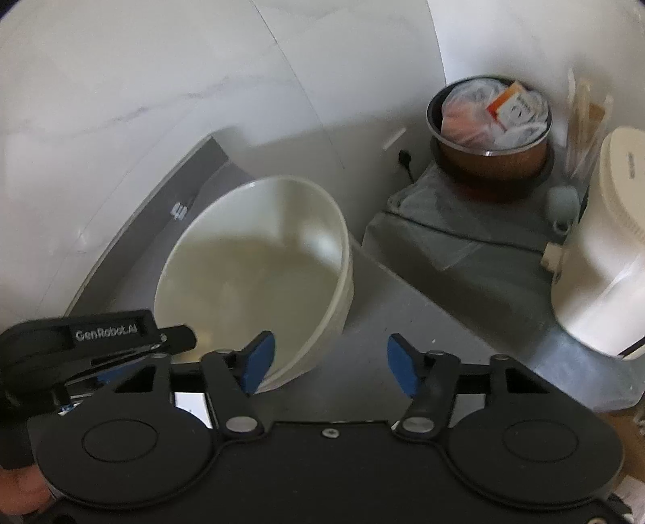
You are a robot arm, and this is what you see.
distance camera to pixel (423, 102):
622 mm.
distance pixel (534, 323) to pixel (200, 319):
441 mm.
viewer distance to pixel (220, 77):
334 mm.
closer one (pixel (379, 397), pixel (200, 319)):
Pixel (379, 397).
